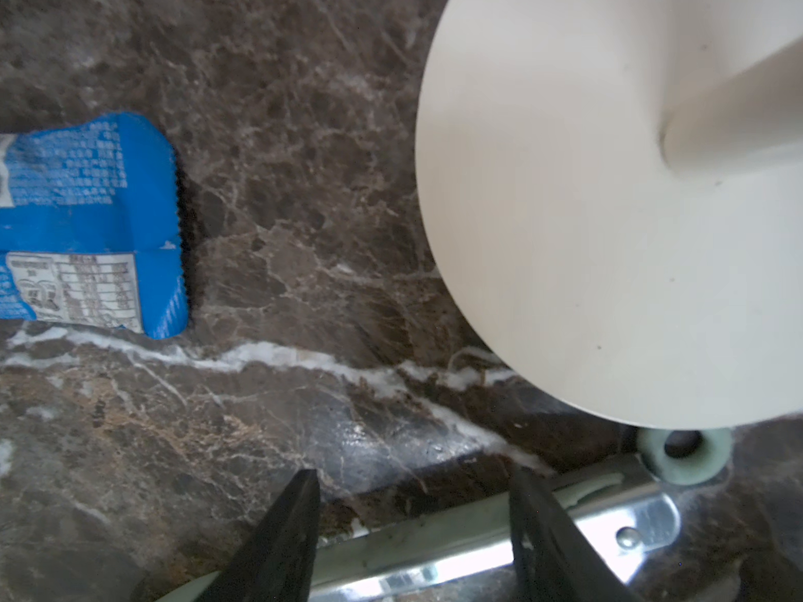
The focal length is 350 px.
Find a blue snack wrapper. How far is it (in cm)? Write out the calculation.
Location: (51, 229)
Endpoints: (55, 130), (55, 321)
Span in pixels = 321 - 130 = 191 px
Actual span ≈ 5.5 cm
Distance = focal length · actual span / span in pixels = 350 · 5.5 / 191 = 10.1 cm
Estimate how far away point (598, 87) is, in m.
0.086
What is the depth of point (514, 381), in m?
0.107
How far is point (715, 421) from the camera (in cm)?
9.7
